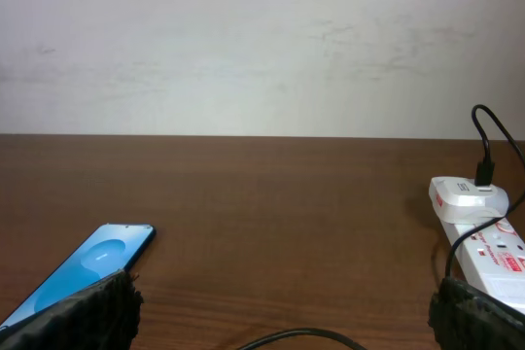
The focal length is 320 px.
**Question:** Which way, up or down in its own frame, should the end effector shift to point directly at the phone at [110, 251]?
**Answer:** Down

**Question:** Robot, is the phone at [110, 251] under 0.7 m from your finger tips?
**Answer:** Yes

